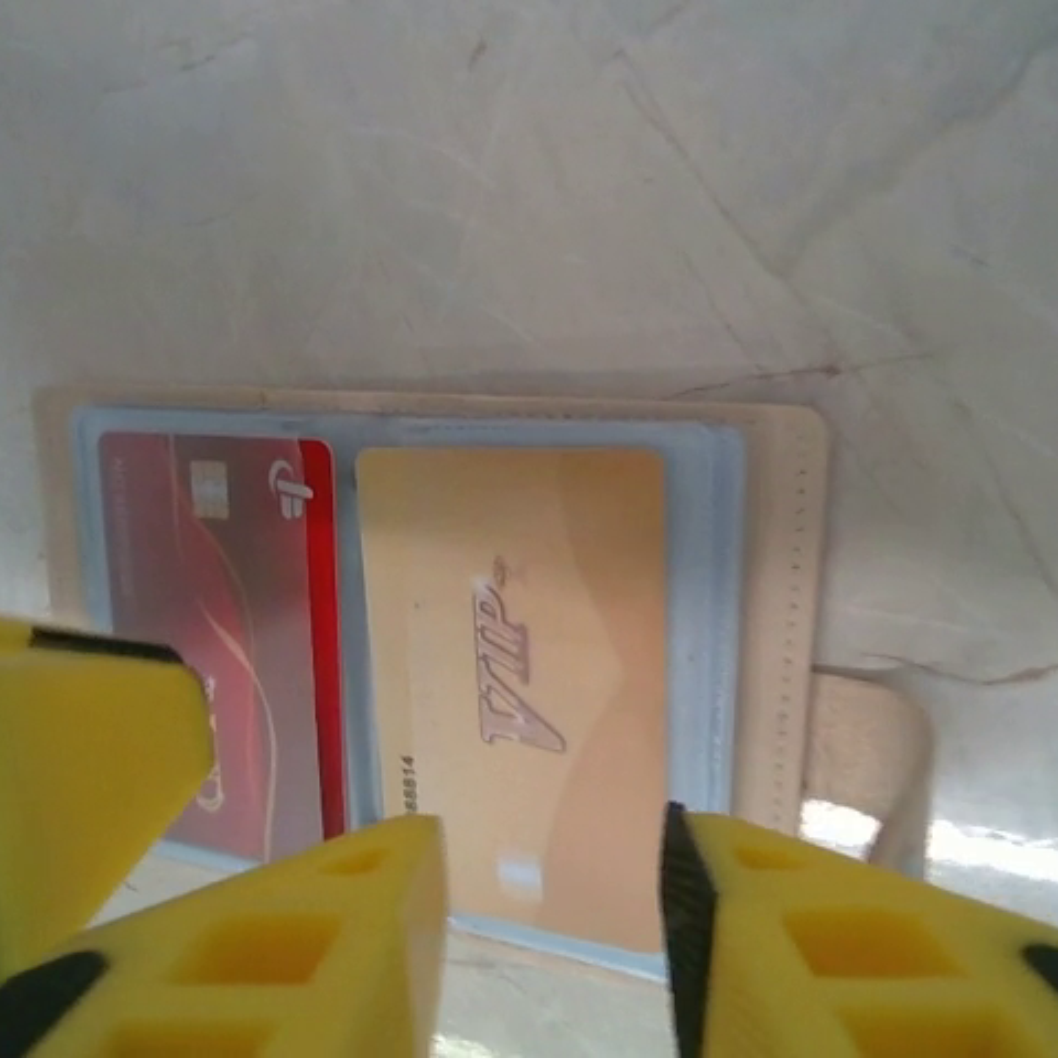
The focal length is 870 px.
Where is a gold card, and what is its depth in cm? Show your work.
Position in the image: (512, 560)
Endpoints: (511, 450), (511, 920)
Apparent span = 920 - 450 = 470 px
Physical span ~ 8.4 cm
Depth = focal length * physical span / apparent span = 870 * 8.4 / 470 = 15.5 cm
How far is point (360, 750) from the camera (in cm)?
16.2
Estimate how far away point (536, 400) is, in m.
0.146
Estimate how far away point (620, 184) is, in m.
0.135
